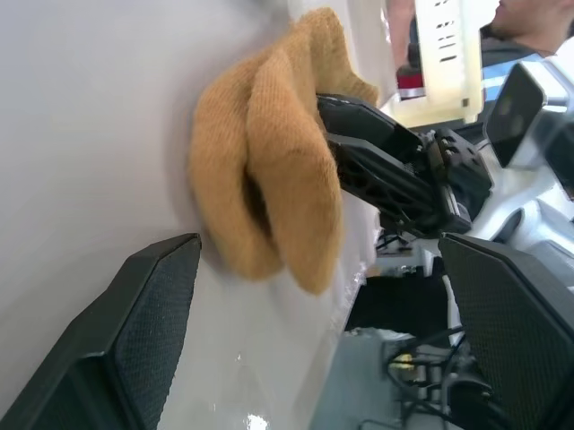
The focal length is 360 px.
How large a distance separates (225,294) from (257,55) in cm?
8.4

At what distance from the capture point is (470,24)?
302mm

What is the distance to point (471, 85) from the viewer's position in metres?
0.326

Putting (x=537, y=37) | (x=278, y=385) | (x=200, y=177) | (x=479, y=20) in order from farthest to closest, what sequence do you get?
(x=537, y=37) → (x=479, y=20) → (x=278, y=385) → (x=200, y=177)

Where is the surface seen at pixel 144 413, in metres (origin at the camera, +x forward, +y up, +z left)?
(0.065, -0.036, 0.026)

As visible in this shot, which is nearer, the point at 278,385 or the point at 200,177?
the point at 200,177

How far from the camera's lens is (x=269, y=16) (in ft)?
0.526

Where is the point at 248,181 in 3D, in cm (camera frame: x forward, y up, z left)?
(10.9, 1.1, 1.2)

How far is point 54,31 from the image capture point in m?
0.073

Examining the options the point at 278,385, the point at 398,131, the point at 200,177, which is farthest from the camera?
the point at 398,131

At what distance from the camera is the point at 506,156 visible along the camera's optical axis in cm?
16.9

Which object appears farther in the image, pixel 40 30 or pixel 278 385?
pixel 278 385

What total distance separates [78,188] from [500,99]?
0.191m

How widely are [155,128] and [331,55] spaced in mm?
113

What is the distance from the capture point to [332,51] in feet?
0.563

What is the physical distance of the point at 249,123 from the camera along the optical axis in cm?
10.2

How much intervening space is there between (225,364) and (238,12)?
0.128 meters

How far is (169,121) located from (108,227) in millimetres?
34

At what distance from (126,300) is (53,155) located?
0.110 feet

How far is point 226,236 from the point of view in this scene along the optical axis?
4.11 inches

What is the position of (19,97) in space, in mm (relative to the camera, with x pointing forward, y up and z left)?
(66, 23, 51)

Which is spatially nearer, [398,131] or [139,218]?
[139,218]

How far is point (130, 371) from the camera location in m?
0.061
